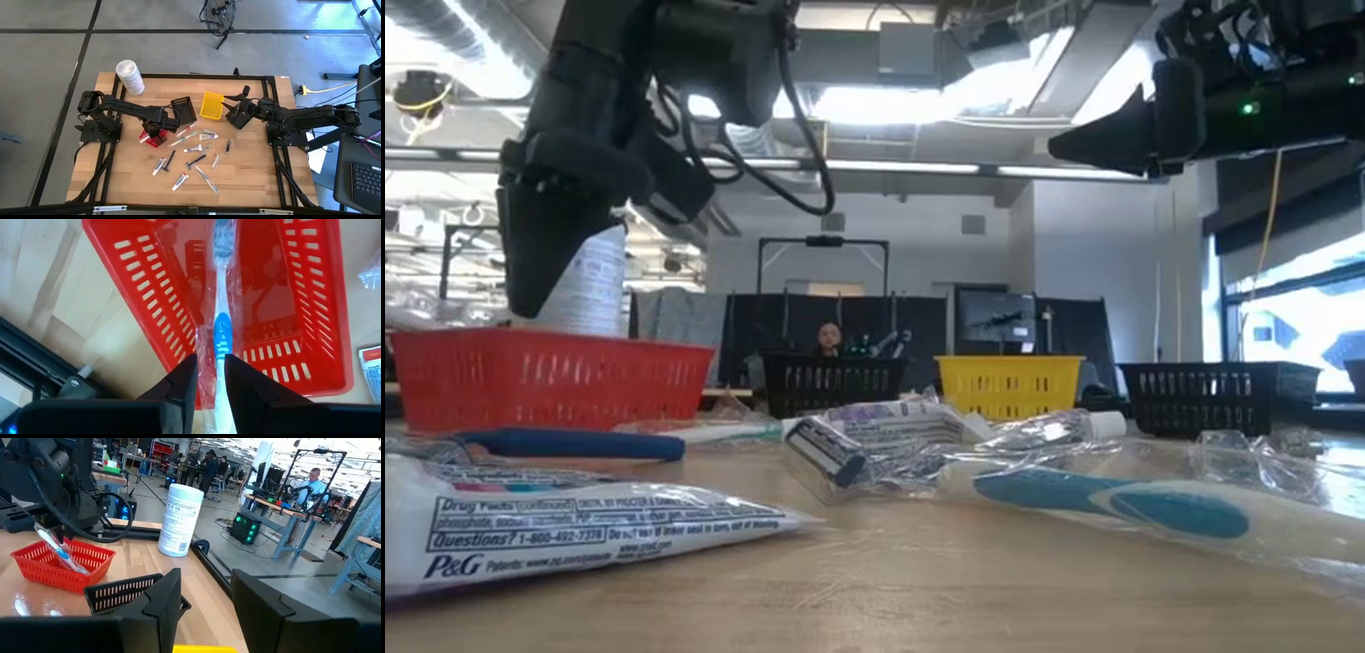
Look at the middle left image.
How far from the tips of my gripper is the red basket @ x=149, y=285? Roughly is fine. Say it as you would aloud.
seventy millimetres
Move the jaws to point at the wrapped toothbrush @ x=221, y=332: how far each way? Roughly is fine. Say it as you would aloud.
nine millimetres right, nine millimetres up
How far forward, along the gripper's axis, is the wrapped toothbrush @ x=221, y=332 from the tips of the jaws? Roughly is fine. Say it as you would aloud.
twenty-two millimetres
